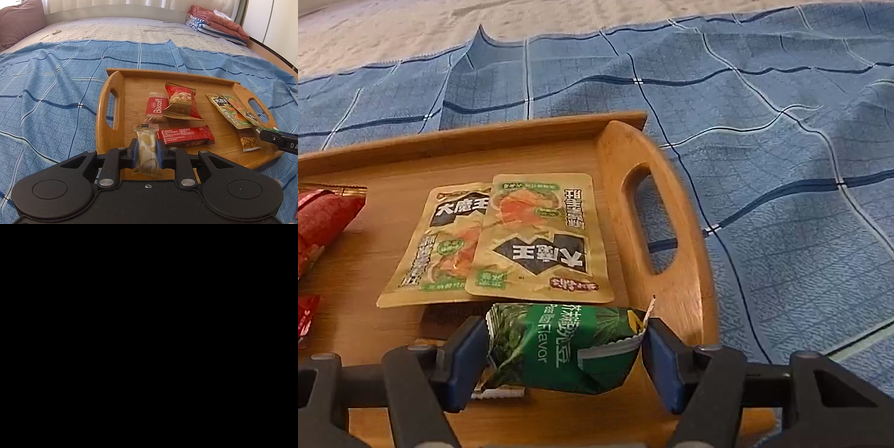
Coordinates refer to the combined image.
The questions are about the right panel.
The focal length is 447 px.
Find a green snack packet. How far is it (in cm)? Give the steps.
Location: (565, 349)
Opposite edges: (561, 392), (566, 304)
Apparent size = √((566 - 561)² + (392 - 304)²) = 88 px
Actual size ≈ 2.7 cm
Distance from the camera = focal length × actual size / apparent size = 447 × 2.7 / 88 = 13.7 cm
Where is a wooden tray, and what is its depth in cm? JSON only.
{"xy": [684, 250], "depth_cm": 19.6}
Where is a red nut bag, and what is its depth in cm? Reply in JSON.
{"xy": [309, 226], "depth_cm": 23.3}
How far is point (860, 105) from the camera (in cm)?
29.9
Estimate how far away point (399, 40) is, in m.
0.676
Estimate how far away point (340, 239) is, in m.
0.265
